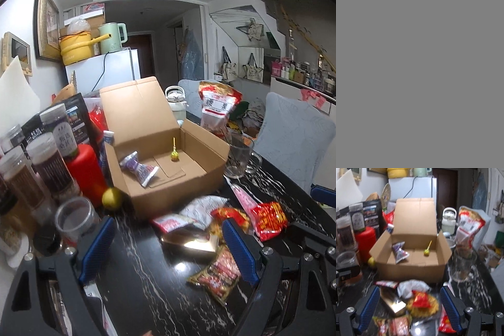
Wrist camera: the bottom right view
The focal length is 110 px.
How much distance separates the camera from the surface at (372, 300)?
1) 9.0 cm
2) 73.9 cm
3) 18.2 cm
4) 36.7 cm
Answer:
1
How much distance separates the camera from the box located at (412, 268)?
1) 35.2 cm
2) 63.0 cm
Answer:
1
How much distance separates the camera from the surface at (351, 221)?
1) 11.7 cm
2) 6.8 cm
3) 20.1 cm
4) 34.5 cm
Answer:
4
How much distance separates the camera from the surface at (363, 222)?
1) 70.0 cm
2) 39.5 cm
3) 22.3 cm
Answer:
2
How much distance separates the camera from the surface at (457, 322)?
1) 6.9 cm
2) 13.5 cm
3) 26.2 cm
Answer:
1
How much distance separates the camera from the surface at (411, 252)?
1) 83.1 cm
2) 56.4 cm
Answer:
2
